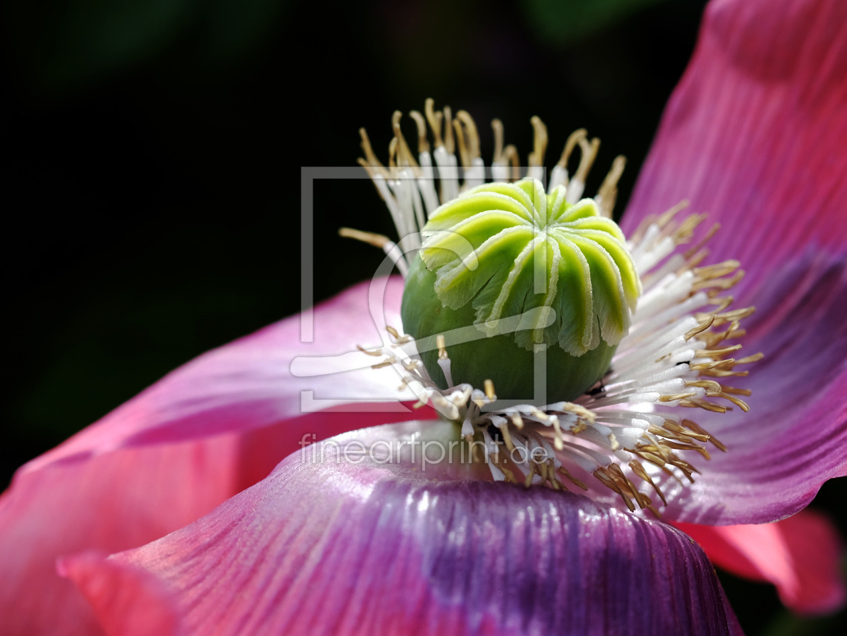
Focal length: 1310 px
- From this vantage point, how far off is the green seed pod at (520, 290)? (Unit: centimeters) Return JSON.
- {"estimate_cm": 9.9}
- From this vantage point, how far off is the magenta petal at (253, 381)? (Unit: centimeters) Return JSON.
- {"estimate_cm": 11.2}
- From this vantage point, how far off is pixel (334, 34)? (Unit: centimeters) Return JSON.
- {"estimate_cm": 15.0}
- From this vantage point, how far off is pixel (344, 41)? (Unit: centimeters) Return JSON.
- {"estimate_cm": 15.1}
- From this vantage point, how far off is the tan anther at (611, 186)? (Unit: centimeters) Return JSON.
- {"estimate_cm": 12.1}
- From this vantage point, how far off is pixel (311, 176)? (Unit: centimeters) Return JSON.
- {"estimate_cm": 15.2}
